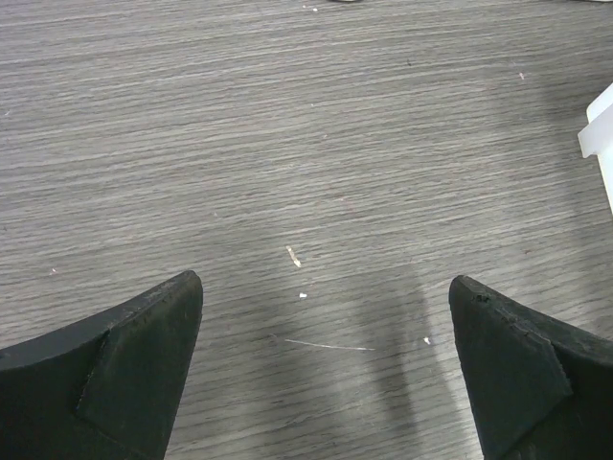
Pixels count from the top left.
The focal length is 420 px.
please estimate depth for the spot at pixel (147, 173)
(Unit: millimetres) Answer in JSON.
Answer:
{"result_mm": 196}
How far does the spot at pixel (530, 83) lie from the point of view of this shot? (Unit: millimetres) Answer in JSON.
Answer:
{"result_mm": 218}
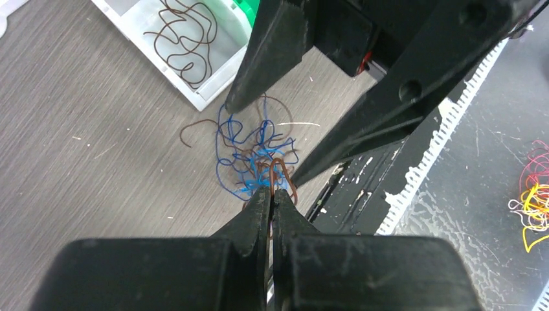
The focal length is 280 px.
please estimate depth for the spot at pixel (216, 208)
(Unit: millimetres) Answer in JSON.
Answer:
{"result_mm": 415}
How far does the spot at pixel (54, 223) lie from the point of view of this shot? (Unit: millimetres) Answer in JSON.
Answer:
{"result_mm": 376}
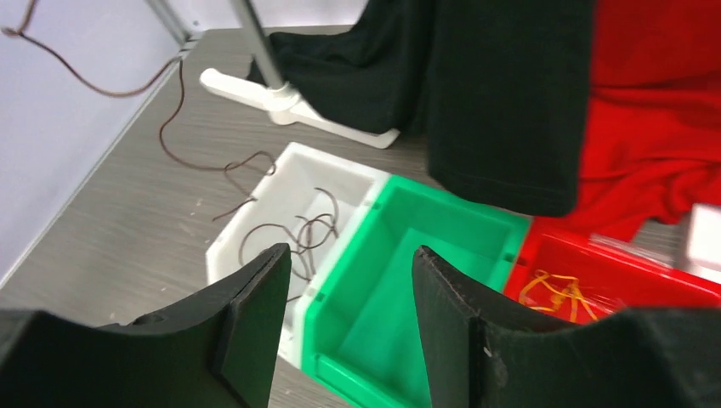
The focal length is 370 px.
please estimate depth for the spot at pixel (487, 183)
(Unit: millimetres) Answer in JSON.
Answer:
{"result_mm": 206}
How far does the spot at pixel (149, 90) lie from the point of view of this shot? (Unit: millimetres) Answer in JSON.
Answer:
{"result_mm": 677}
